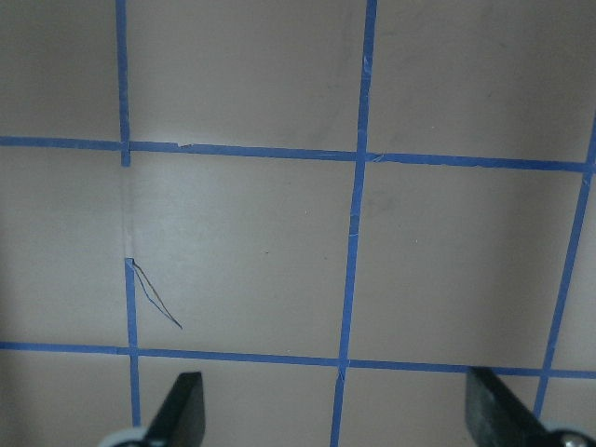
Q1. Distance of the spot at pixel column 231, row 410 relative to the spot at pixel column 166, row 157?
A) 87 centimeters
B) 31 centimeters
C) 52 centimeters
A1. B

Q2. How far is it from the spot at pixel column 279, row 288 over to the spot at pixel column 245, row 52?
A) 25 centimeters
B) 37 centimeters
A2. A

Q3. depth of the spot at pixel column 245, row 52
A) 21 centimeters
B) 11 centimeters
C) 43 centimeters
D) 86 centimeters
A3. C

